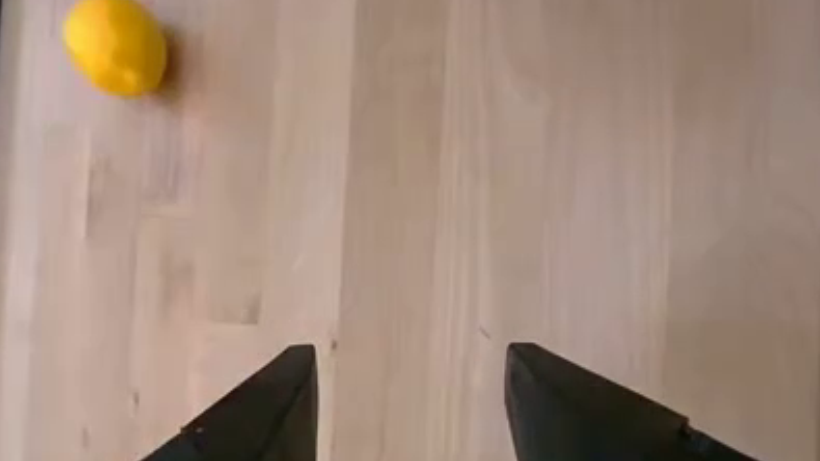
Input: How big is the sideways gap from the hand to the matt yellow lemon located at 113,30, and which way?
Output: left 13.3 cm
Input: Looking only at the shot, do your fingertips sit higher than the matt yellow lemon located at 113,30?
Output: no
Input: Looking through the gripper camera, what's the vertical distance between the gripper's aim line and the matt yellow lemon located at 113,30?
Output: up 5.3 cm
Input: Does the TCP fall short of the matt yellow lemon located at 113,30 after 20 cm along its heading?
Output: yes
